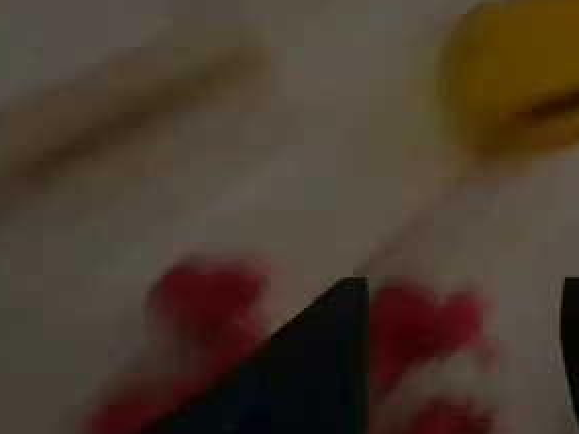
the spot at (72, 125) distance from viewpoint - 6.9 inches
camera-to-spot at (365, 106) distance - 9.1 inches
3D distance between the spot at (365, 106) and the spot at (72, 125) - 3.9 inches
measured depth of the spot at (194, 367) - 7.4 inches
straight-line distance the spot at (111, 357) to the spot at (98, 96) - 2.6 inches
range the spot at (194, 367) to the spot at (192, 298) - 0.7 inches
